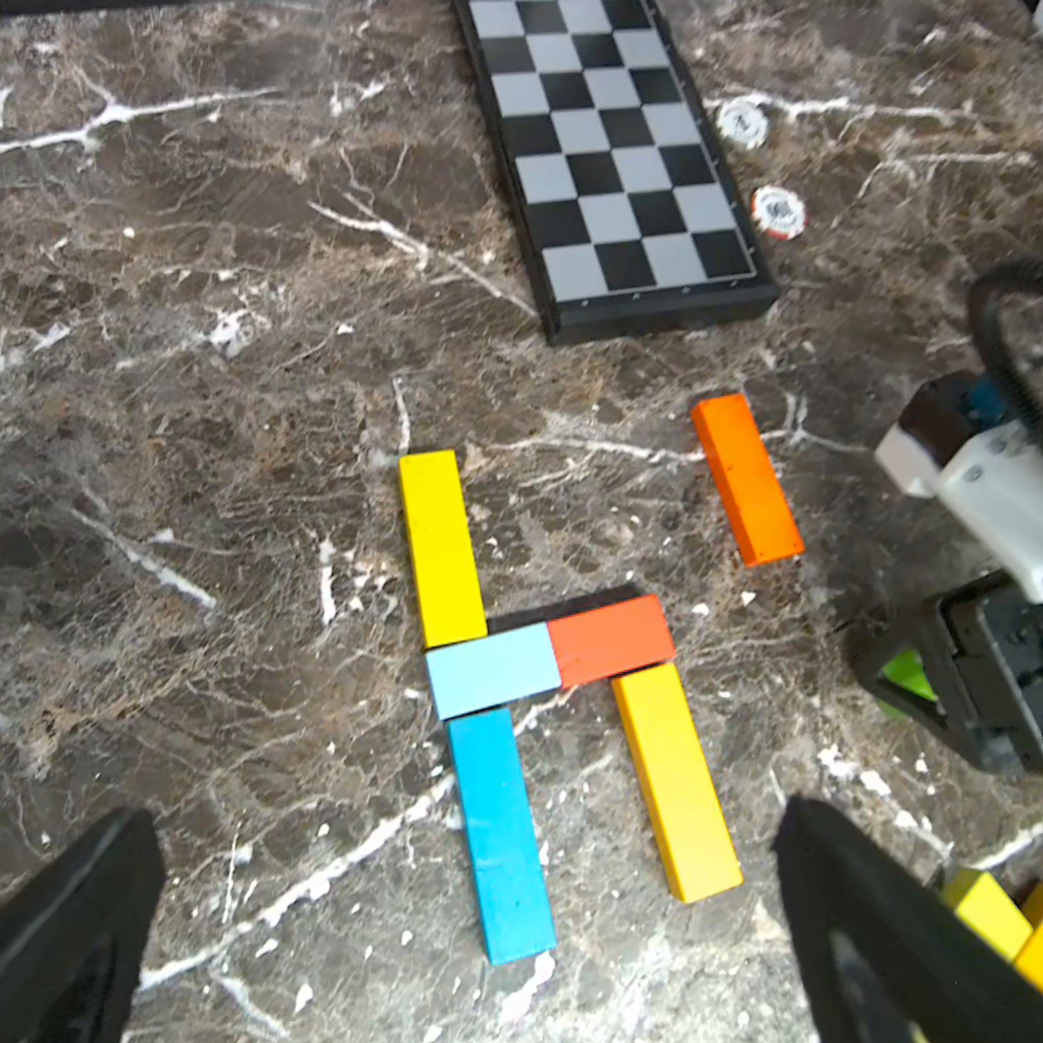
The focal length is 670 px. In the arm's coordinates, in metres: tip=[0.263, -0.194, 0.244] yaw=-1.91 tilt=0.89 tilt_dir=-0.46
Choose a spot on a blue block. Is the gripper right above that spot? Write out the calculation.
Blue block: at (511, 886)
Going straight down, the gripper lands at: (385, 789)
Offset right in the image ≈ 0.054 m
Offset up in the image ≈ -0.035 m
Image right, in the arm's axes = (cos(yaw), sin(yaw)) = (cos(-1.91), sin(-1.91)) = (-0.333, -0.943)
Image up, in the arm's axes = (-sin(yaw), cos(yaw)) = (0.943, -0.333)
Move = offset right · image right + offset up · image up = 0.054 · (-0.333, -0.943) + (-0.035) · (0.943, -0.333) = (-0.051, -0.039) m
New position = tip + move = (0.263, -0.194) + (-0.051, -0.039) = (0.212, -0.233) m
Distance to move = √((-0.051)² + (-0.039)²) = 0.064 m
Lined up (within 0.02 m)? 0.064 ≥ 0.02, so no
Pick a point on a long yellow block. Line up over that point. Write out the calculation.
Long yellow block: at (677, 786)
Going straight down, the gripper lands at: (385, 789)
Offset right in the image ≈ 0.133 m
Offset up in the image ≈ -0.001 m
Image right, in the arm's axes = (cos(yaw), sin(yaw)) = (cos(-1.91), sin(-1.91)) = (-0.333, -0.943)
Image up, in the arm's axes = (-sin(yaw), cos(yaw)) = (0.943, -0.333)
Move = offset right · image right + offset up · image up = 0.133 · (-0.333, -0.943) + (-0.001) · (0.943, -0.333) = (-0.045, -0.125) m
New position = tip + move = (0.263, -0.194) + (-0.045, -0.125) = (0.218, -0.319) m
Distance to move = √((-0.045)² + (-0.125)²) = 0.133 m
Lined up already (within 0.02 m)? 0.133 ≥ 0.02, so no
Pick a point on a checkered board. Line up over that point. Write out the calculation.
Checkered board: at (637, 237)
Going straight down, the gripper lands at: (385, 789)
Offset right in the image ≈ 0.138 m
Offset up in the image ≈ 0.278 m
Image right, in the arm's axes = (cos(yaw), sin(yaw)) = (cos(-1.91), sin(-1.91)) = (-0.333, -0.943)
Image up, in the arm's axes = (-sin(yaw), cos(yaw)) = (0.943, -0.333)
Move = offset right · image right + offset up · image up = 0.138 · (-0.333, -0.943) + 0.278 · (0.943, -0.333) = (0.216, -0.223) m
New position = tip + move = (0.263, -0.194) + (0.216, -0.223) = (0.479, -0.417) m
Distance to move = √(0.216² + (-0.223)²) = 0.310 m
Lined up already (within 0.02 m)? 0.310 ≥ 0.02, so no
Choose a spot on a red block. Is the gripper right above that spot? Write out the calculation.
Red block: at (610, 640)
Going straight down, the gripper lands at: (385, 789)
Offset right in the image ≈ 0.107 m
Offset up in the image ≈ 0.060 m
Image right, in the arm's axes = (cos(yaw), sin(yaw)) = (cos(-1.91), sin(-1.91)) = (-0.333, -0.943)
Image up, in the arm's axes = (-sin(yaw), cos(yaw)) = (0.943, -0.333)
Move = offset right · image right + offset up · image up = 0.107 · (-0.333, -0.943) + 0.060 · (0.943, -0.333) = (0.021, -0.121) m
New position = tip + move = (0.263, -0.194) + (0.021, -0.121) = (0.284, -0.315) m
Distance to move = √(0.021² + (-0.121)²) = 0.123 m
Lined up (within 0.02 m)? 0.123 ≥ 0.02, so no
